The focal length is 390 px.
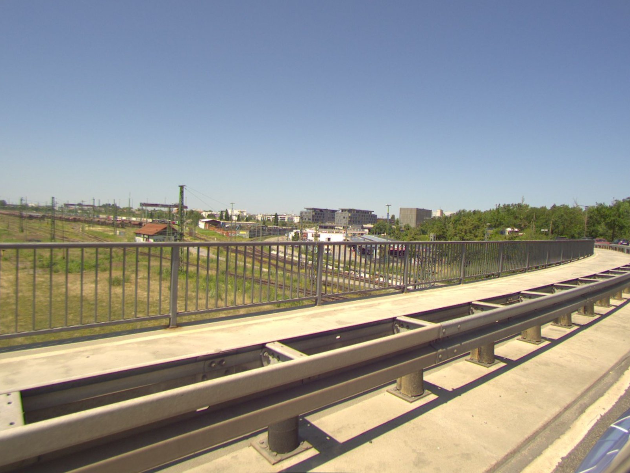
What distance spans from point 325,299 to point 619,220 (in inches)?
2286

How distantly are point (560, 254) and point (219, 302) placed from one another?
35246mm

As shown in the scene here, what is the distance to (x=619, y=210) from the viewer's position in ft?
231

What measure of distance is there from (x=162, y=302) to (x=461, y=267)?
3994 centimetres

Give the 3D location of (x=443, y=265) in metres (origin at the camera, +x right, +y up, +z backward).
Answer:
(2.86, -0.63, -8.76)

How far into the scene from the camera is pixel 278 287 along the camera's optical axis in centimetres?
5804

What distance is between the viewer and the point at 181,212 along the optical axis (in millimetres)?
61263

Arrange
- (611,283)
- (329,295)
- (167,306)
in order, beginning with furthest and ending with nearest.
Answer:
1. (329,295)
2. (167,306)
3. (611,283)

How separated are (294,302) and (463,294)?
37.1 metres

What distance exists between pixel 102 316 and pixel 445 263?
119 ft

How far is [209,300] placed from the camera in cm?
4461

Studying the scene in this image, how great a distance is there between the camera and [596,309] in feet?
22.2

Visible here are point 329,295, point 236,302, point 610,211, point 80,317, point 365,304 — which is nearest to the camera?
point 80,317

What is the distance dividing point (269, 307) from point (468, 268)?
34.3 meters

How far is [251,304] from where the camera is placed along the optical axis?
1713 inches

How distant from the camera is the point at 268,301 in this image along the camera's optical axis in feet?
148

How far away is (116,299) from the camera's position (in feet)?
143

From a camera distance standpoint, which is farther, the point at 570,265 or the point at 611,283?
the point at 570,265

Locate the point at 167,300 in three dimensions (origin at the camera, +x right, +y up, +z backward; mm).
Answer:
(-16617, -6947, -43769)

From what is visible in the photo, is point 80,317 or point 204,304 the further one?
point 204,304

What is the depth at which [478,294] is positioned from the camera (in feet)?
26.0

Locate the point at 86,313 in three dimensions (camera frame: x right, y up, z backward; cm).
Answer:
(-2150, -697, -3656)

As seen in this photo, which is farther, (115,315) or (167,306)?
(167,306)
